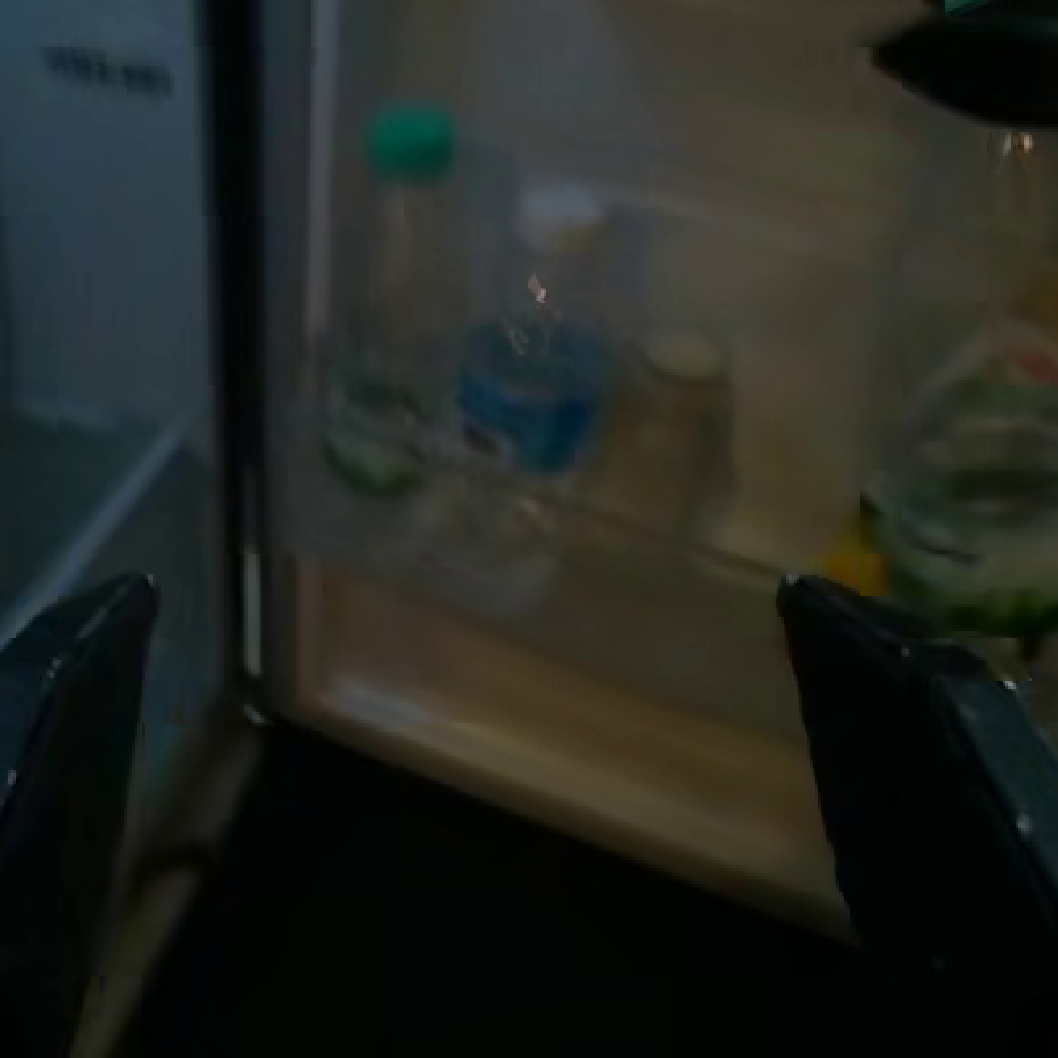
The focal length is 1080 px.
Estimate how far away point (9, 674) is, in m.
0.08
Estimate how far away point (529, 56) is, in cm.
43.8
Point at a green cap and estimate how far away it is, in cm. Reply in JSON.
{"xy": [410, 141], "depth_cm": 38.8}
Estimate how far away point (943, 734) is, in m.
0.08
